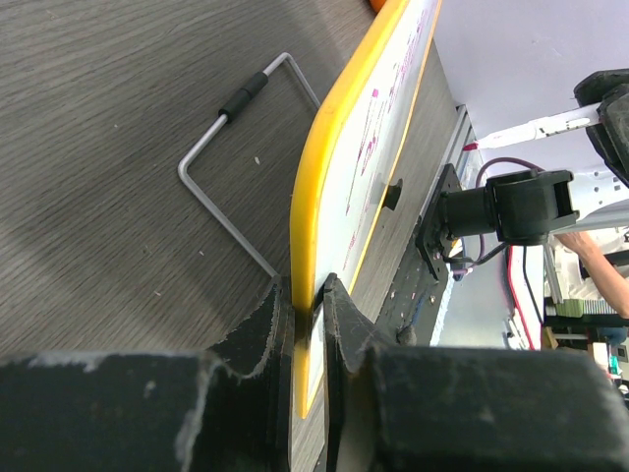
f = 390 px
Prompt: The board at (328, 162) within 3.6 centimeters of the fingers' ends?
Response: nope

